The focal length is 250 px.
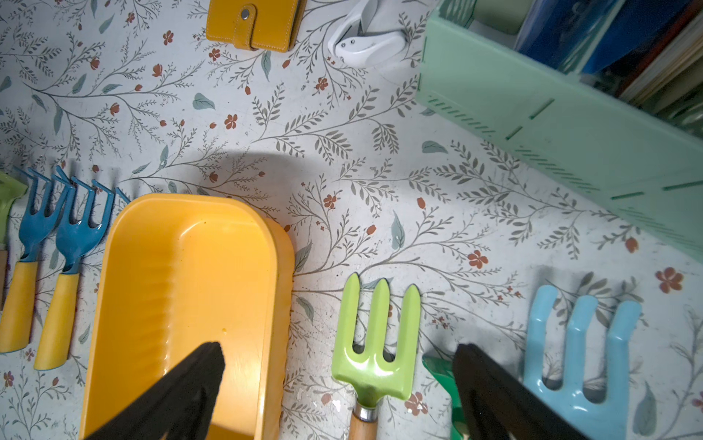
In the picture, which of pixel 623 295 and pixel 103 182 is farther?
pixel 103 182

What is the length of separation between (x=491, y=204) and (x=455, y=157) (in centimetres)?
5.0

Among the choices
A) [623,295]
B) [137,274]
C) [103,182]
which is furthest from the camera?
[103,182]

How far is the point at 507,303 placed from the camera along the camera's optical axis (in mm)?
206

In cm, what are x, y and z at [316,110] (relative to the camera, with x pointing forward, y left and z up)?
(25.7, 2.6, 10.2)

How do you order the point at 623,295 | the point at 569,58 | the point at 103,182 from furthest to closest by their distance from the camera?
the point at 103,182
the point at 623,295
the point at 569,58

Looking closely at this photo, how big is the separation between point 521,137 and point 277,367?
257 millimetres

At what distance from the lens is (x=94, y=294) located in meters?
0.300

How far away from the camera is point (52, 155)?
33.4cm

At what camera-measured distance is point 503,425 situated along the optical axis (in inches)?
2.87

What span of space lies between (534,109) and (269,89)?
9.51 inches

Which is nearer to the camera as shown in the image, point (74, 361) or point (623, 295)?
point (623, 295)

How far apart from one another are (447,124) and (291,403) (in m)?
0.288

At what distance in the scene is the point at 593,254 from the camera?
7.70 inches

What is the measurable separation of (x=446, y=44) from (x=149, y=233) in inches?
11.54

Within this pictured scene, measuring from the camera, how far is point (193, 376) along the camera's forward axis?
0.255ft

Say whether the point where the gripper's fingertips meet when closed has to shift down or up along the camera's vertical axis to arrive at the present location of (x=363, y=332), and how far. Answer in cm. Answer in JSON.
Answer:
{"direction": "down", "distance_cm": 5.0}

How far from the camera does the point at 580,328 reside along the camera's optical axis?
188 millimetres

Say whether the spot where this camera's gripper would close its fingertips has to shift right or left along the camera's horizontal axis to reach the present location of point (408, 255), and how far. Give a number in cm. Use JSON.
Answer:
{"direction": "right", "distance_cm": 6.1}

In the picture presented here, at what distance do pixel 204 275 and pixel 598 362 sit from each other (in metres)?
0.356

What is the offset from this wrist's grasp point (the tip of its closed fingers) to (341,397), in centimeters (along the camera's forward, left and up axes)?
(13.4, 0.0, -10.6)

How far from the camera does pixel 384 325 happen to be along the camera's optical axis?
0.717ft

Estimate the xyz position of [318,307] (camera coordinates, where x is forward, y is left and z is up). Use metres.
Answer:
(0.240, 0.022, -0.083)

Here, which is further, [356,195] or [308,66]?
[308,66]

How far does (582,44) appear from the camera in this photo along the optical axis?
0.445 ft

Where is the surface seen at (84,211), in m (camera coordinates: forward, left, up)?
(0.307, 0.321, 0.005)

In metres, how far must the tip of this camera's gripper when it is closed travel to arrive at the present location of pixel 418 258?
0.147
